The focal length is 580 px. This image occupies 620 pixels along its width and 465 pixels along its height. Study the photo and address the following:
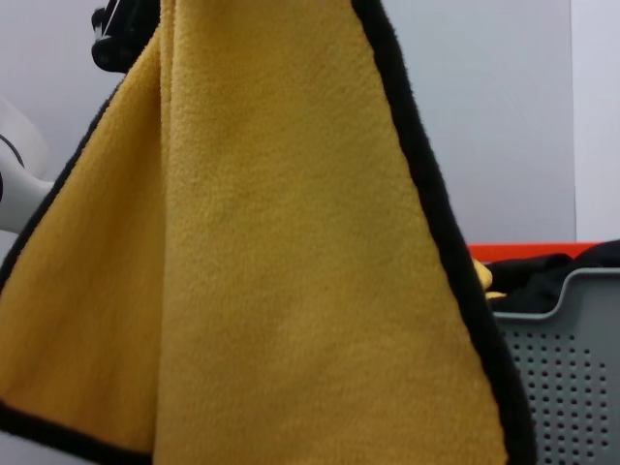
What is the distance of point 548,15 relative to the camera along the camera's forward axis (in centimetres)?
79.1

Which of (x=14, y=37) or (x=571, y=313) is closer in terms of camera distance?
(x=571, y=313)

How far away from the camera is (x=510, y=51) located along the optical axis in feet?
2.568

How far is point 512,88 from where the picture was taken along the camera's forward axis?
788 mm

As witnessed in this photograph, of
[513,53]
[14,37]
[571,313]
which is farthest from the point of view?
[513,53]

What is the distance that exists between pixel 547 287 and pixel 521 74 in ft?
1.268

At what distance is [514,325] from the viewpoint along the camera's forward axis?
0.467m

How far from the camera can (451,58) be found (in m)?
0.764

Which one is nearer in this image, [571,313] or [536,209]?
[571,313]

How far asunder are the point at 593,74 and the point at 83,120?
2.114ft

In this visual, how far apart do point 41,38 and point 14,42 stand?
31 millimetres

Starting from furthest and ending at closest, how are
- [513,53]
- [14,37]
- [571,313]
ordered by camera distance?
[513,53] → [14,37] → [571,313]

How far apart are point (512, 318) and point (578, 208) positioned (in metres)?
0.431

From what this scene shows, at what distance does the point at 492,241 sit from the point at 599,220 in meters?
0.138

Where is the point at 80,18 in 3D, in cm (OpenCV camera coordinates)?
(-27.1, -24.8, 68.2)

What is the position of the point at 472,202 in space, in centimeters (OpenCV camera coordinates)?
(21.0, -4.2, 79.2)

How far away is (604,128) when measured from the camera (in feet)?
2.503

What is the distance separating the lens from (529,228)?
0.818 meters

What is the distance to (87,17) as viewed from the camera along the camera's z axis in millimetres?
687

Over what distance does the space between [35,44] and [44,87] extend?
50 millimetres

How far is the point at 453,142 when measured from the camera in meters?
0.776

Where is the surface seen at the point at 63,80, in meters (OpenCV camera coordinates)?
(-0.294, -0.178, 0.688)

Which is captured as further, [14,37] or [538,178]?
[538,178]
